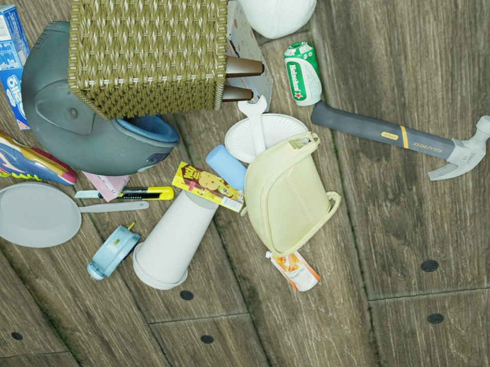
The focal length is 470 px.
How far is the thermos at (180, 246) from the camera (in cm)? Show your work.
Edges: (192, 193), (150, 286)
Real size across the line of sight ≈ 22.0 cm
Size in the image = sqrt((192 - 150)^2 + (286 - 193)^2) = 102 px
Distance = focal length * real size / size in the image = 470 * 22.0 / 102 = 101.4 cm
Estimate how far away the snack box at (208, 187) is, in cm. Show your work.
Edges: (175, 172), (243, 201)
Real size across the line of sight ≈ 15.1 cm
Size in the image = sqrt((243 - 175)^2 + (201 - 172)^2) = 74 px
Distance = focal length * real size / size in the image = 470 * 15.1 / 74 = 95.9 cm
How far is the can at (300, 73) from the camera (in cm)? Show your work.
Edges: (296, 42), (310, 105)
Real size across the line of sight ≈ 11.1 cm
Size in the image = sqrt((310 - 296)^2 + (105 - 42)^2) = 65 px
Distance = focal length * real size / size in the image = 470 * 11.1 / 65 = 80.3 cm
